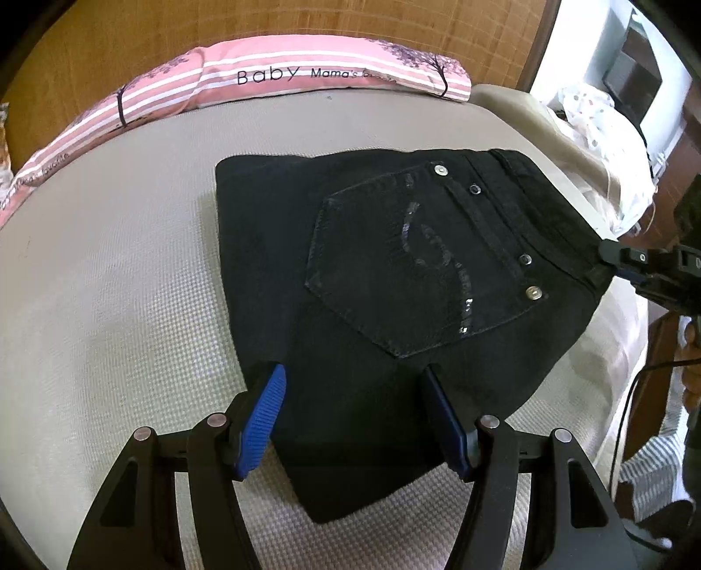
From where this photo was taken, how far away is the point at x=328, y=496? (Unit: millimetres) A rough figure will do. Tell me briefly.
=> Close to 102 millimeters.
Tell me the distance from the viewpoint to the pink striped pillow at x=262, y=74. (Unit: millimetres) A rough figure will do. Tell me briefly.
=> Around 282 millimeters.
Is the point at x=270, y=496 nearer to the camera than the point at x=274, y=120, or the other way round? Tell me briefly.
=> The point at x=270, y=496, it seems.
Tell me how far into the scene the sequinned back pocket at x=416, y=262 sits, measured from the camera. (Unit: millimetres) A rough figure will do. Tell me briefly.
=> Looks like 154 millimeters.
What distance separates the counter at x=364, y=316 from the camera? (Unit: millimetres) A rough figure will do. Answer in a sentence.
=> This photo doesn't show any counter.
